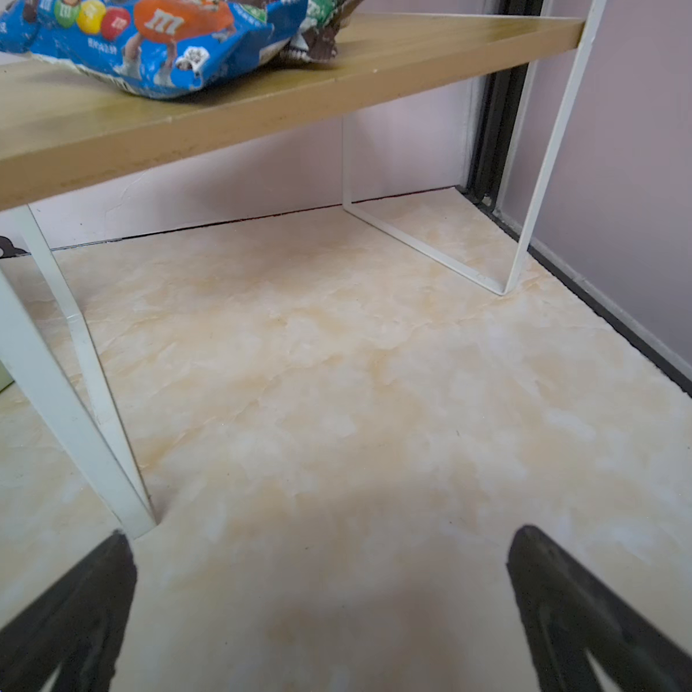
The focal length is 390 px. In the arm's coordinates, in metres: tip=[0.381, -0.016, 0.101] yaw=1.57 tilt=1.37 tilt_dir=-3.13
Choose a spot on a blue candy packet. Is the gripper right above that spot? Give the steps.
Blue candy packet: at (162, 49)
Spot straight below the gripper: (335, 660)
Error right in the image ≈ -0.039 m
Error up in the image ≈ 0.098 m
Image right, in the arm's axes = (cos(yaw), sin(yaw)) = (cos(1.57), sin(1.57)) = (0.001, 1.000)
Image up, in the arm's axes = (-sin(yaw), cos(yaw)) = (-1.000, 0.001)
Move = error right · image right + error up · image up = -0.039 · (0.001, 1.000) + 0.098 · (-1.000, 0.001) = (-0.098, -0.039) m
New position = tip + move = (0.381, -0.016) + (-0.098, -0.039) = (0.283, -0.055) m
Distance to move = √((-0.098)² + (-0.039)²) = 0.105 m
Lined up (within 0.02 m)? 0.105 ≥ 0.02, so no
